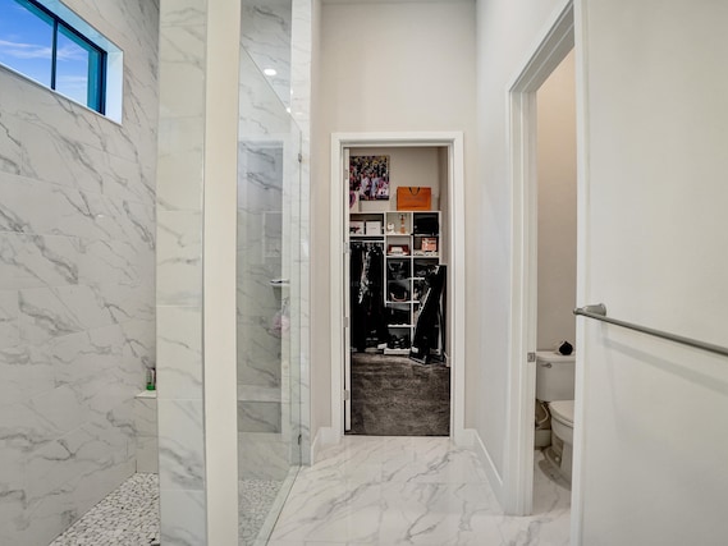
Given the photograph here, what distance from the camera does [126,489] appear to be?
2135 millimetres

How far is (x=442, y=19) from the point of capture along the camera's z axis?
2706 millimetres

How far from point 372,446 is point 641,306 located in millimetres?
2153

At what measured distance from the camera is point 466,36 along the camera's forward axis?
271cm

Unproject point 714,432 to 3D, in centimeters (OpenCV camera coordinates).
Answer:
(63, 29, 70)

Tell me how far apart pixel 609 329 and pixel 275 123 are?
1648 mm

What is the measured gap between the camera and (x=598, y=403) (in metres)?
1.11

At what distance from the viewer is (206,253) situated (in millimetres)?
1076

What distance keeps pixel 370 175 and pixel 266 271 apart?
3.87m

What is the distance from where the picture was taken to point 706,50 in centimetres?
73

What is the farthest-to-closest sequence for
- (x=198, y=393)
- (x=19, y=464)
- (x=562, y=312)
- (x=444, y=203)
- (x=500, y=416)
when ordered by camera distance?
(x=444, y=203) → (x=562, y=312) → (x=500, y=416) → (x=19, y=464) → (x=198, y=393)

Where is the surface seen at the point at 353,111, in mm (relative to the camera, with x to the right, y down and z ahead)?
(-71, -1114, 2733)

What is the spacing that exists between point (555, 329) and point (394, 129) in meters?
1.70

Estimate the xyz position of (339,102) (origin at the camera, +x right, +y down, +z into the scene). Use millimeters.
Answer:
(-168, -1176, 2733)

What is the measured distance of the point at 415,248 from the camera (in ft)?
17.8

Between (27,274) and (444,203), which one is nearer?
(27,274)

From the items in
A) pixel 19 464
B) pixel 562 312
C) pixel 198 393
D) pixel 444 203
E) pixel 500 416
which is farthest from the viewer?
pixel 444 203

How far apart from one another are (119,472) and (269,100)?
2.10 metres

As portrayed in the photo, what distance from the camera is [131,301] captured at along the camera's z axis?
2290 mm

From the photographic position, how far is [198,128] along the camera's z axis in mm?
1055

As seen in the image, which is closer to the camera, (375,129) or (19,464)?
(19,464)

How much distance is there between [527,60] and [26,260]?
2.28 metres

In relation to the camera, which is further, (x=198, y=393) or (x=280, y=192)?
(x=280, y=192)
